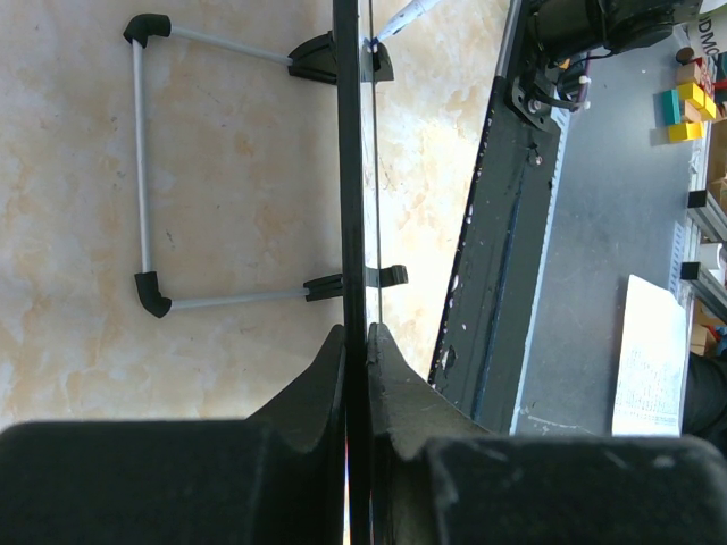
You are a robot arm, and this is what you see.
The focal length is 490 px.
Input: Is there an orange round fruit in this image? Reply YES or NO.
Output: NO.
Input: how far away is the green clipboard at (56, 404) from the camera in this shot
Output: Not in the image.
